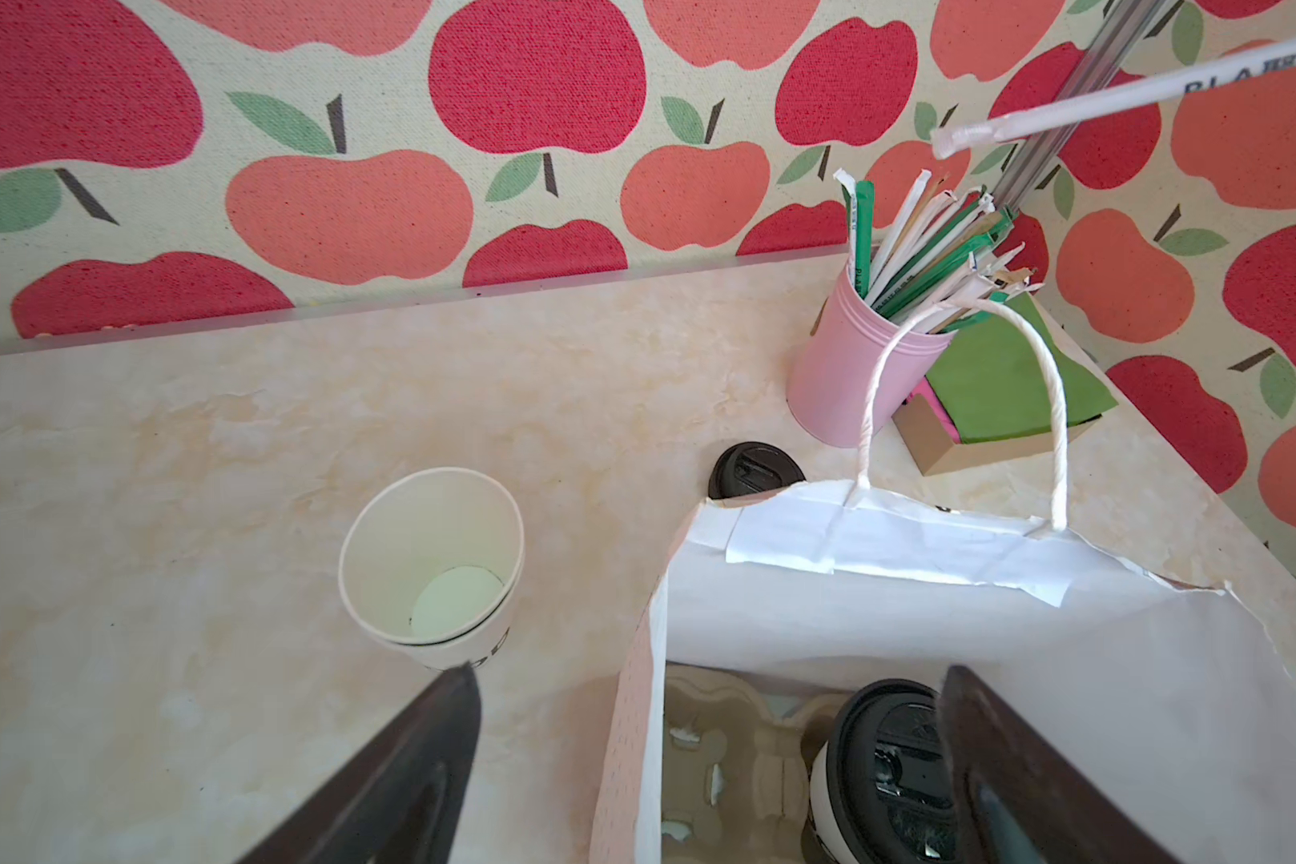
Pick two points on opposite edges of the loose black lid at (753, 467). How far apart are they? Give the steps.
True size ≈ 7.6 cm
Edges: (710, 475), (793, 460)
Size in the image = √((793 - 710)² + (475 - 460)²) = 84 px
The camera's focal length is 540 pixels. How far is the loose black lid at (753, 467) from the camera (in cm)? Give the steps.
Depth = focal length · true size / size in the image = 540 · 7.6 / 84 = 48.9 cm
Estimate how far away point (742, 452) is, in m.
0.482
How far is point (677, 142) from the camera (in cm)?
53.4
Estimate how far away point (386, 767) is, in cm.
7.1
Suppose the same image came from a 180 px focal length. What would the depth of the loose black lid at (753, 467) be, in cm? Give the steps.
Depth = focal length · true size / size in the image = 180 · 7.6 / 84 = 16.3 cm
